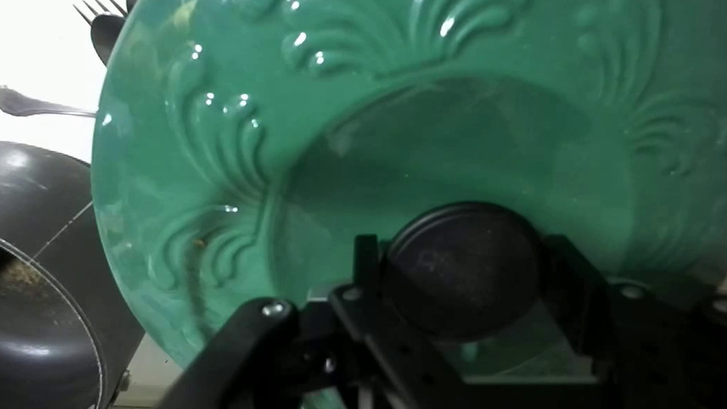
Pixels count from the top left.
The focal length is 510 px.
As the crow flies, the cutlery at 36,105 to pixel 270,171 is 0.270 m.
As the crow flies, pixel 329,233 to pixel 78,87 is 0.257 m.
As the crow flies, pixel 308,251 to pixel 88,97 is 0.249 m.
As the crow flies, pixel 703,177 to pixel 257,289 is 0.137 m.
From the viewpoint of this photo, the cutlery at 36,105 is 0.334 m away.
The distance between the camera and pixel 78,87 comes out to 0.330 m.
